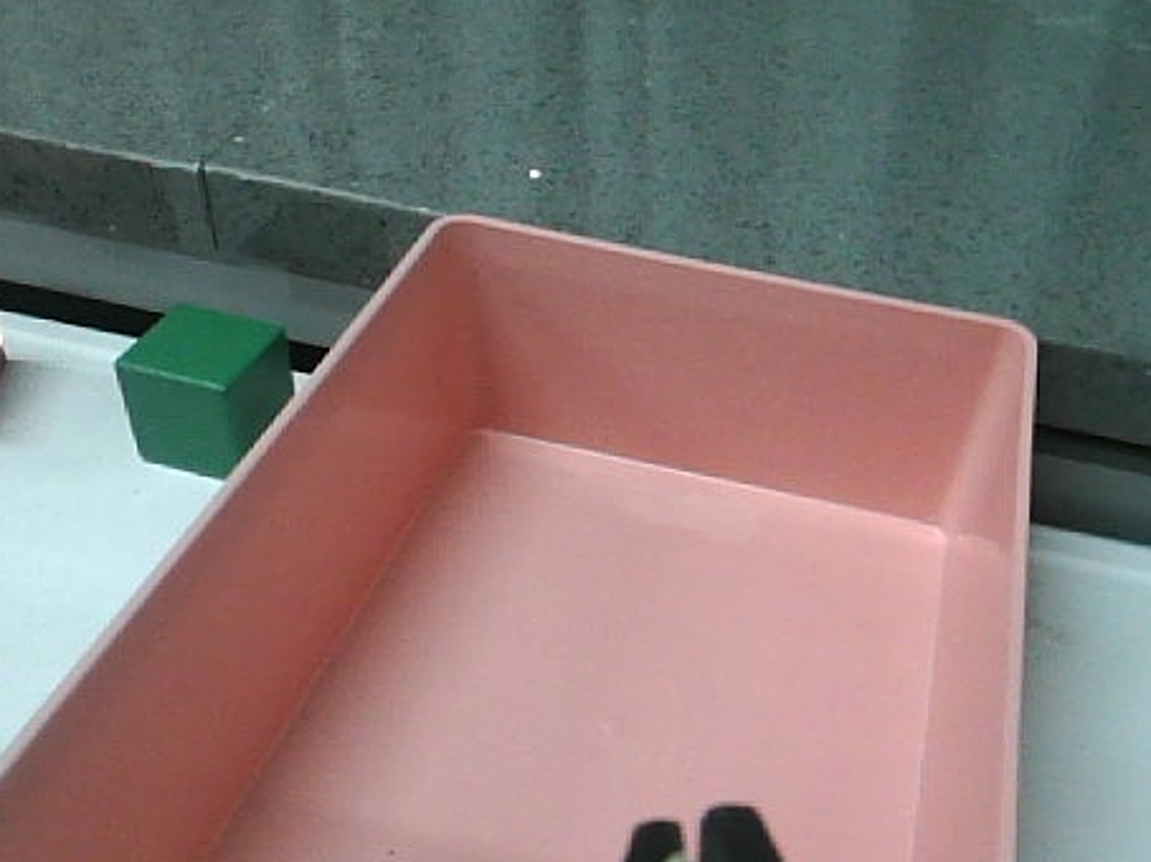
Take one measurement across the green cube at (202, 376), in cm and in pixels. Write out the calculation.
Actual size ≈ 6.7 cm
Edges: (181, 468), (218, 313)
Size in the image = √((218 - 181)² + (468 - 313)²) = 159 px
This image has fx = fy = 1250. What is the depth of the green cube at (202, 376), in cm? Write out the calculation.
Depth = focal length · actual size / size in the image = 1250 · 6.7 / 159 = 52.7 cm
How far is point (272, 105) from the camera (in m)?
0.57
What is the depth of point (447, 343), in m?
0.51
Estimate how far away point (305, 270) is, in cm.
54.6
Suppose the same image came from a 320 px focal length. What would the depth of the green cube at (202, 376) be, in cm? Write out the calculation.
Depth = focal length · actual size / size in the image = 320 · 6.7 / 159 = 13.5 cm
